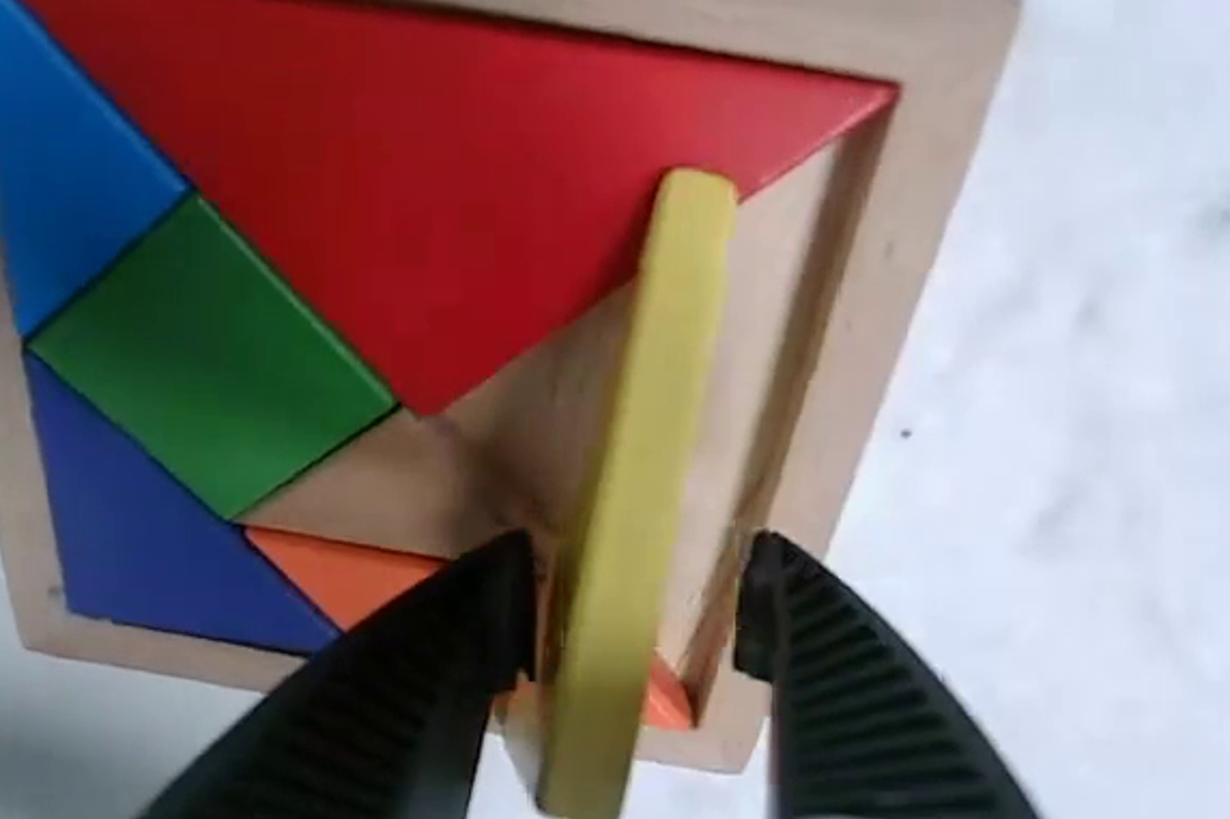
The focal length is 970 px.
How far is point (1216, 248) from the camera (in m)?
0.12
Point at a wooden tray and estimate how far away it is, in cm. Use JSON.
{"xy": [940, 183], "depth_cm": 10.7}
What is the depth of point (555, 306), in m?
0.12
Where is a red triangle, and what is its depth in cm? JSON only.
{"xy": [435, 162], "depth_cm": 10.8}
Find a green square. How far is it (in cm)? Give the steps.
Location: (207, 353)
Edge pixels: (112, 269), (306, 467)
Span in the image = sqrt((306 - 112)**2 + (467 - 269)**2) = 277 px
Physical span ~ 3.4 cm
Distance = focal length * physical span / span in the image = 970 * 3.4 / 277 = 11.9 cm
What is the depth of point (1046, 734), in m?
0.16
